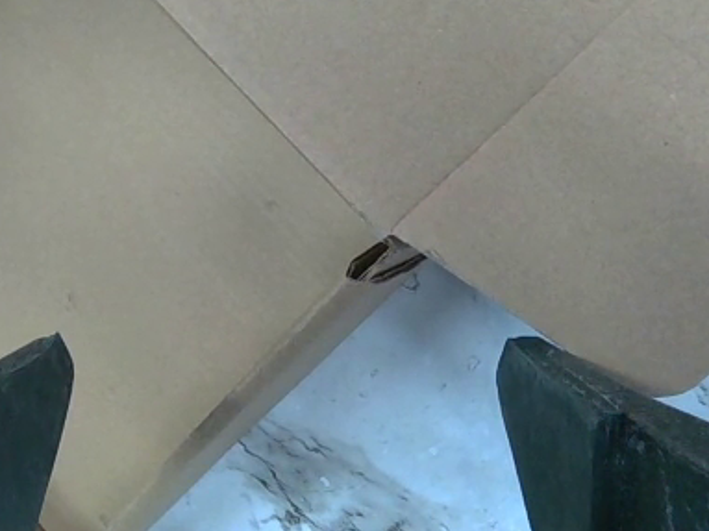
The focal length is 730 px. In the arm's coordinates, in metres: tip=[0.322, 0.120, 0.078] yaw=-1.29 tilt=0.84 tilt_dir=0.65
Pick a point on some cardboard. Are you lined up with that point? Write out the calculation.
Cardboard: pixel (23, 160)
Spot straight below the gripper: (369, 303)
Offset right in the picture ≈ -0.118 m
Offset up in the picture ≈ 0.041 m
Picture right, in the arm's axes = (cos(yaw), sin(yaw)) = (cos(-1.29), sin(-1.29)) = (0.277, -0.961)
Picture up, in the arm's axes = (-sin(yaw), cos(yaw)) = (0.961, 0.277)
Move = offset right × picture right + offset up × picture up = -0.118 × (0.277, -0.961) + 0.041 × (0.961, 0.277) = (0.007, 0.125) m
Target = tip + move = (0.322, 0.120) + (0.007, 0.125) = (0.329, 0.245) m
Length of the move = √(0.007² + 0.125²) = 0.125 m
Lined up (within 0.02 m)? 0.125 ≥ 0.02, so no
